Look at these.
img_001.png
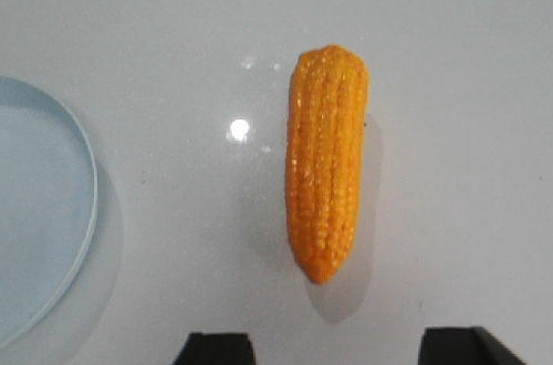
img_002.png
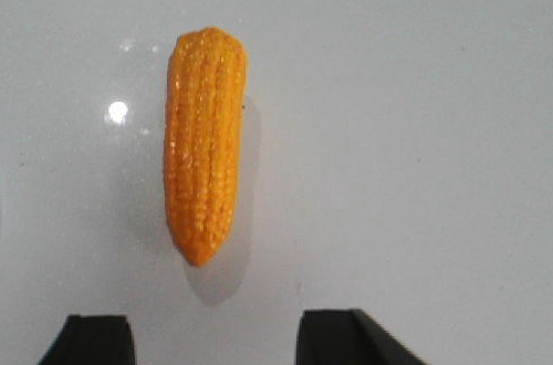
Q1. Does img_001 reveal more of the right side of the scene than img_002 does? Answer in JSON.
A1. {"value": "no"}

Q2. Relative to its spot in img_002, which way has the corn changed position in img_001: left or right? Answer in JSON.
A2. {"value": "right"}

